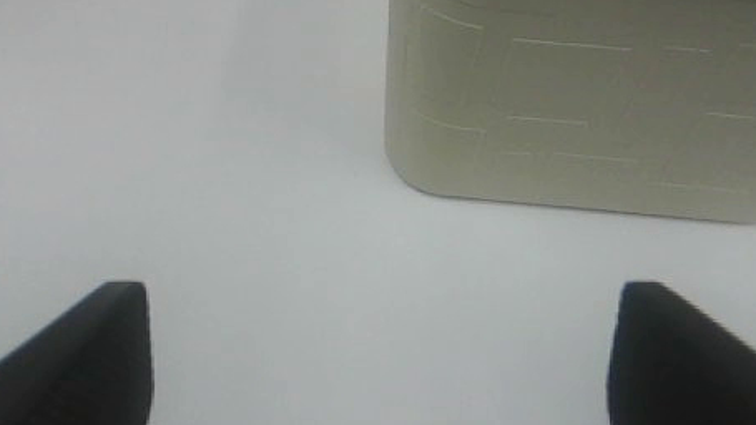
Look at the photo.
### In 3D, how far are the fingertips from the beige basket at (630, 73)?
About 0.233 m.

